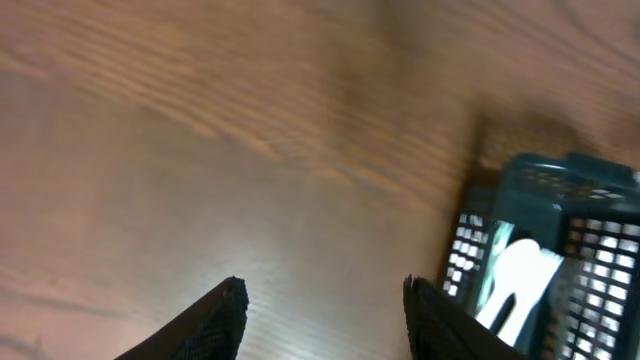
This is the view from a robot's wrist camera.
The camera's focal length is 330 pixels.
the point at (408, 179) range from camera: 30.8 cm
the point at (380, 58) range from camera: 30.8 cm
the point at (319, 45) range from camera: 30.5 cm
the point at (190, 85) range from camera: 29.8 cm
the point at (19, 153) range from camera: 28.9 cm
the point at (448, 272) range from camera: 30.5 cm
